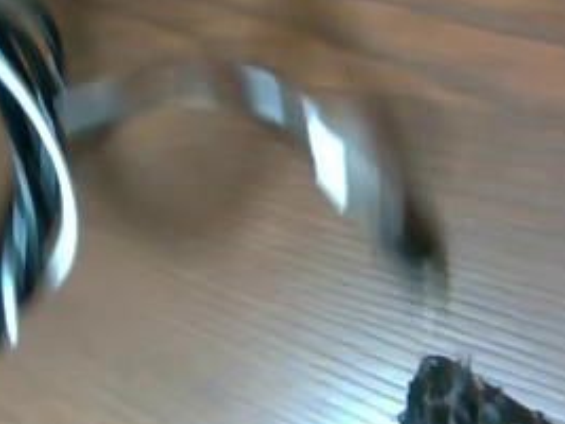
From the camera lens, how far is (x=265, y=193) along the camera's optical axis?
0.253 metres

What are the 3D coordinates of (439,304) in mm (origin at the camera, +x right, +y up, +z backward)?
(45, -28, -223)

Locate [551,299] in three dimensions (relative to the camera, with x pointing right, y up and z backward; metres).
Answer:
(0.071, -0.024, -0.209)

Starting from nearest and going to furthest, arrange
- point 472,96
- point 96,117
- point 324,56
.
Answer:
point 472,96, point 324,56, point 96,117

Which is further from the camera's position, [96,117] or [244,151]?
[96,117]

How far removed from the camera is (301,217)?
24.6cm

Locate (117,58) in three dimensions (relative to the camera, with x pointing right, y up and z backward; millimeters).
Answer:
(-72, 67, -291)

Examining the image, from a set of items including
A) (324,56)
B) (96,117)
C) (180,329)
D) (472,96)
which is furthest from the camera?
(96,117)

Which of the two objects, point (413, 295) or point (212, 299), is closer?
point (413, 295)

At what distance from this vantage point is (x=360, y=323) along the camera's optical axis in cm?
23.4

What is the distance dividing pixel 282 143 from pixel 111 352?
11.6cm

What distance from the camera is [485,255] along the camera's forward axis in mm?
217

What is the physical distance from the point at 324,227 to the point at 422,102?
5.1 centimetres

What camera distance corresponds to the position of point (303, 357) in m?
0.243

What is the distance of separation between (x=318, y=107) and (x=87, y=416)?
164 mm

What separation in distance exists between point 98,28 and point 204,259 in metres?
0.118

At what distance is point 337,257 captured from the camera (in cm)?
23.9

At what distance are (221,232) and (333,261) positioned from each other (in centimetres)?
4.6

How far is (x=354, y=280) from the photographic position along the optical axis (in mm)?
236

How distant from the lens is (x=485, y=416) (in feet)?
0.291

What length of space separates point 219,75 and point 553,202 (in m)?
0.123

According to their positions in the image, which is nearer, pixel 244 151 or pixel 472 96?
pixel 472 96

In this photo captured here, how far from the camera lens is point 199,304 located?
26.4 cm
